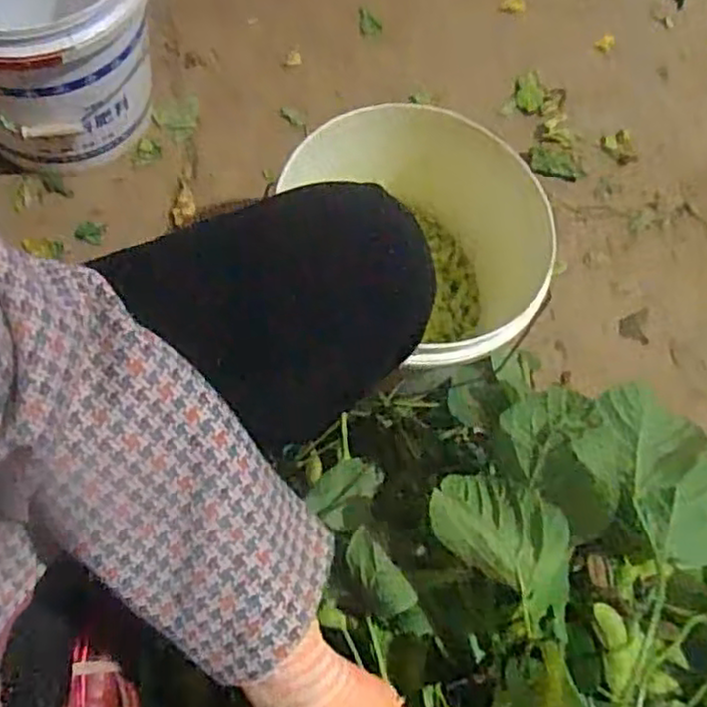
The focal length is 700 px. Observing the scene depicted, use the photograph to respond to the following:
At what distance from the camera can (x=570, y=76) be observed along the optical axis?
1009 millimetres

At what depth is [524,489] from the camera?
468mm

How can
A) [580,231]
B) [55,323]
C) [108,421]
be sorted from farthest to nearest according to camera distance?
1. [580,231]
2. [108,421]
3. [55,323]

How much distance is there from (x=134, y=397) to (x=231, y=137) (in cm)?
60.9

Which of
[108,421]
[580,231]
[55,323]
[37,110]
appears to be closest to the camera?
[55,323]

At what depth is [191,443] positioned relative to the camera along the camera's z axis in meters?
0.366

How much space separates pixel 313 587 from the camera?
0.405 metres

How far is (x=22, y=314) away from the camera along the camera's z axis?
0.296m

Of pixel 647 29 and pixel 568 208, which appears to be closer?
pixel 568 208

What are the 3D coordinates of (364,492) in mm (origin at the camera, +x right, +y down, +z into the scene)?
(5, 103, 533)

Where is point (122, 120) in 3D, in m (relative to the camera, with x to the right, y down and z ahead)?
(-0.273, -0.274, 0.771)

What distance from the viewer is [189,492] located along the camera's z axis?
0.366 meters

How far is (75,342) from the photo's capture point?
12.47 inches

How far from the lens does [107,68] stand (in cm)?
68.5

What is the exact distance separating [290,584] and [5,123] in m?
0.590

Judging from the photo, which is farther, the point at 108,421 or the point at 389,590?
the point at 389,590

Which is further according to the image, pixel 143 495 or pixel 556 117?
pixel 556 117

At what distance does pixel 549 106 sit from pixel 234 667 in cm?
82.4

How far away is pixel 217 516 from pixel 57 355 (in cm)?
12.4

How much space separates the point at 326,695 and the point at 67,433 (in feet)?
0.663

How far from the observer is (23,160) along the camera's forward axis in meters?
0.785

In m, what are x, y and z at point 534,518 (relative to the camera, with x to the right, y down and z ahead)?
(0.108, 0.100, 0.456)

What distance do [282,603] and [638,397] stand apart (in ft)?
0.923
